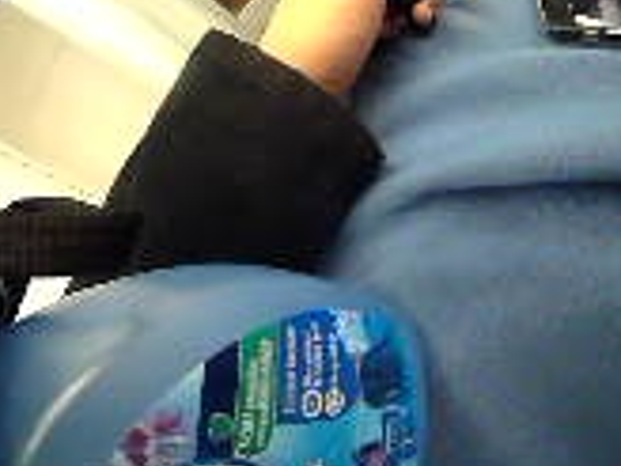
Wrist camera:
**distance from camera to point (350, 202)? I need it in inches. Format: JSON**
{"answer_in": 5.6}

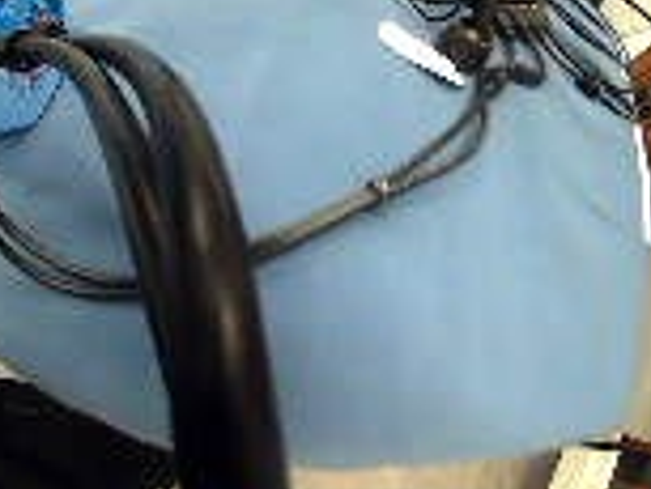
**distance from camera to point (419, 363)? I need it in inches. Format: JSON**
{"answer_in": 4.1}

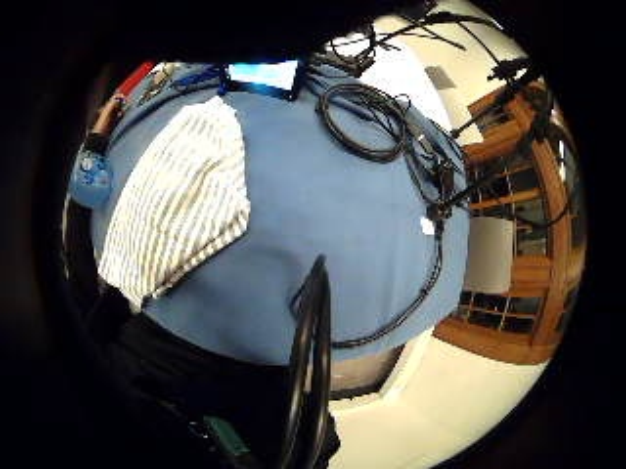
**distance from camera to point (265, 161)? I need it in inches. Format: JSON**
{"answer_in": 6.8}

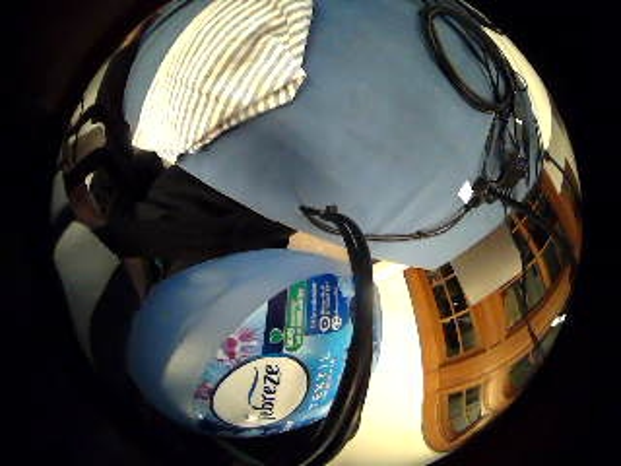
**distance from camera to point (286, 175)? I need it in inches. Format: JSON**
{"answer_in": 6.9}

